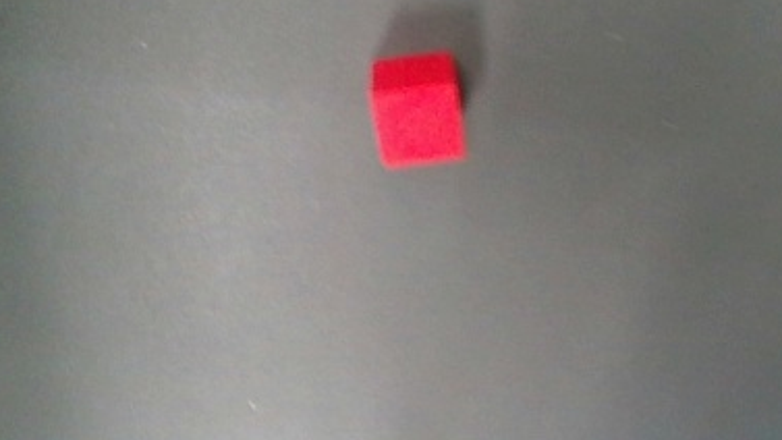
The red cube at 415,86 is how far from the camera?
The camera sees the red cube at 415,86 at a depth of 0.325 m.

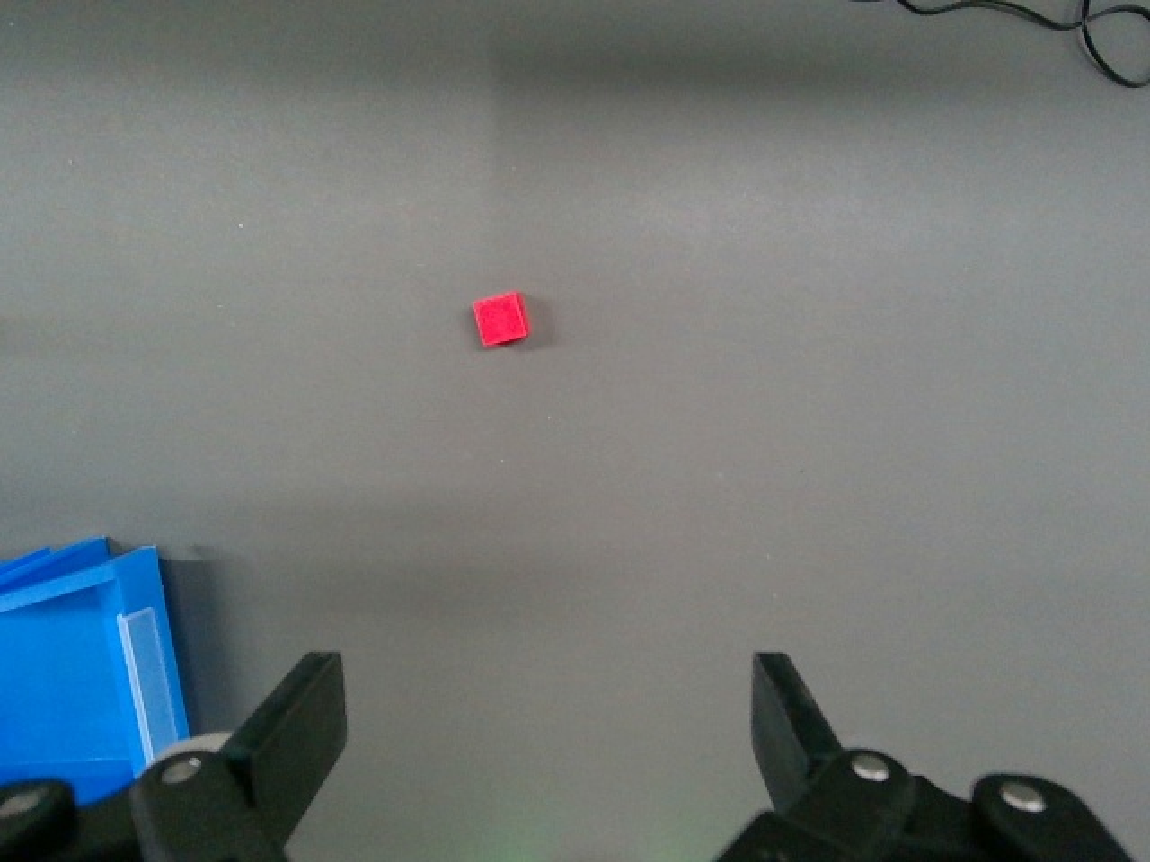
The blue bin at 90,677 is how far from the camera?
The camera sees the blue bin at 90,677 at a depth of 0.614 m.

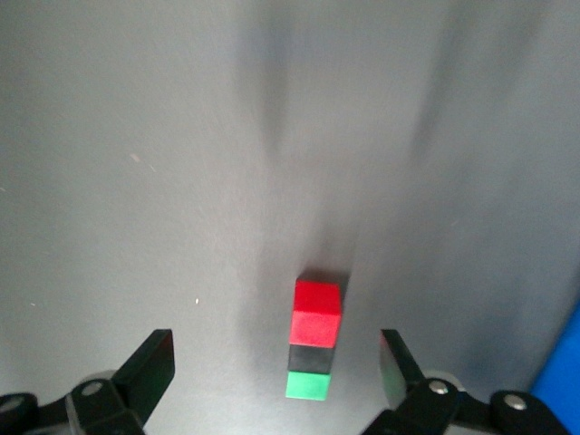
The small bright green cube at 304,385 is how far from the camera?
The camera sees the small bright green cube at 304,385 at a depth of 0.296 m.

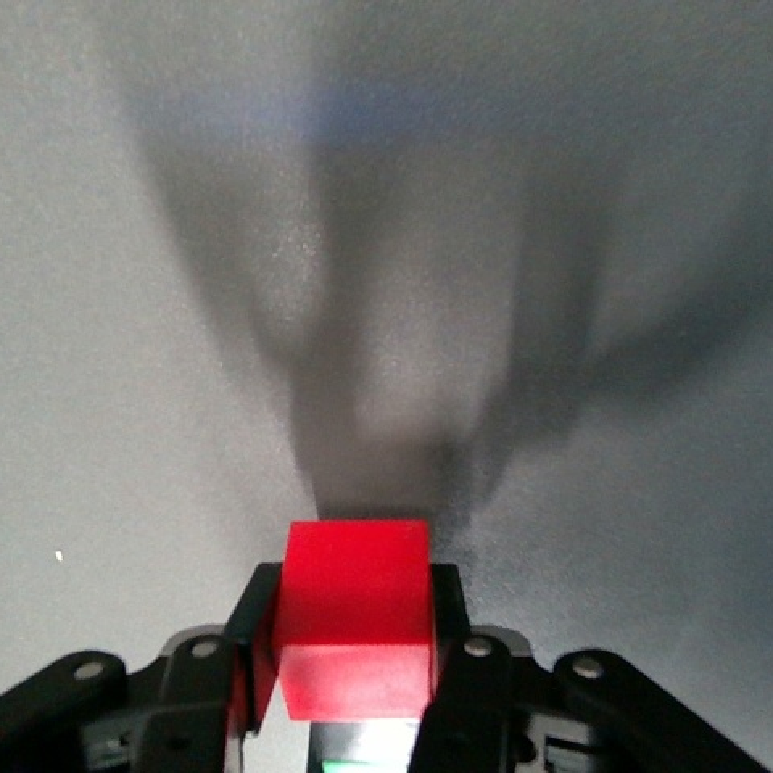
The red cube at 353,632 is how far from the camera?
The camera sees the red cube at 353,632 at a depth of 0.132 m.

